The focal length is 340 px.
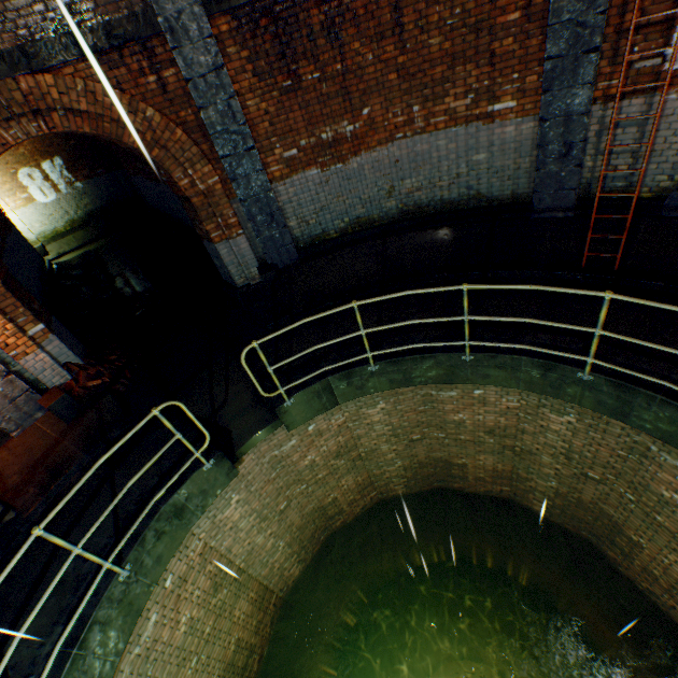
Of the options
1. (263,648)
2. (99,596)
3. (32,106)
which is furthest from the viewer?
(263,648)

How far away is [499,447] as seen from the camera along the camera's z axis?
22.5 ft

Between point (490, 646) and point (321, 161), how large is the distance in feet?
47.9

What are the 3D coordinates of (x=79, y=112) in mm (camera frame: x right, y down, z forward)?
(-3963, -3456, 5238)

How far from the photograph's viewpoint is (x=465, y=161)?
645cm

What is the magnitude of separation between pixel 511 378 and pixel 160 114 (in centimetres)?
690

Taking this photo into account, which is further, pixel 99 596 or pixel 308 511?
pixel 308 511

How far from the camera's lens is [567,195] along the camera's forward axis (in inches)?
237

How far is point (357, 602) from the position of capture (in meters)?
11.2

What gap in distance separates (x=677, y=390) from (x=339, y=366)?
416 cm

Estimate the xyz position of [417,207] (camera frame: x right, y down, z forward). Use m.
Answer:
(1.63, -2.76, 7.20)

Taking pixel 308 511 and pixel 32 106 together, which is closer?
pixel 32 106

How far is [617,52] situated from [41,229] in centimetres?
2203

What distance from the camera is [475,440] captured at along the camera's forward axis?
6961 mm

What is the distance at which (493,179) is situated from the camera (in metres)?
6.50

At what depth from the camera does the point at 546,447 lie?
20.2 ft

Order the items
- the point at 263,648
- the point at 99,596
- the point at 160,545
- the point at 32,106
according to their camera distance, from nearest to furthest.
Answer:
the point at 99,596 < the point at 160,545 < the point at 32,106 < the point at 263,648

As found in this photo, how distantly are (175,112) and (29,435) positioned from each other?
19.4ft

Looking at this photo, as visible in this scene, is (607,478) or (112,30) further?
(607,478)

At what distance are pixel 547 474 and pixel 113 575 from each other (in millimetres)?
7117

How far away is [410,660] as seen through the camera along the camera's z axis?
11.0 m

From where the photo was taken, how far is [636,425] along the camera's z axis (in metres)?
4.30

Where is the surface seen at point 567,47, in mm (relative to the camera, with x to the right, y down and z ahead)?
(3219, -4100, 4834)
